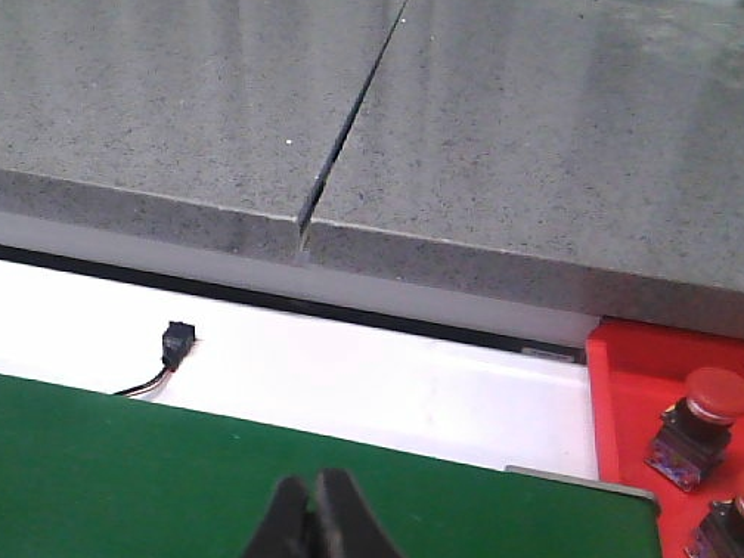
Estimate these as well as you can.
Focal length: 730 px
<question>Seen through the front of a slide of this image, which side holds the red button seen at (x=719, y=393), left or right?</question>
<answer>Right.</answer>
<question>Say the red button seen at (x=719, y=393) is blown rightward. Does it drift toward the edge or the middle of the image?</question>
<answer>The edge.</answer>
